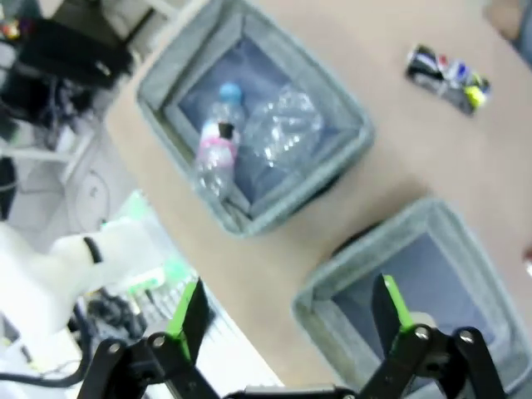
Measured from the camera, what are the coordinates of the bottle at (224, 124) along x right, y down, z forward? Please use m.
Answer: [-0.050, -0.100, 0.365]
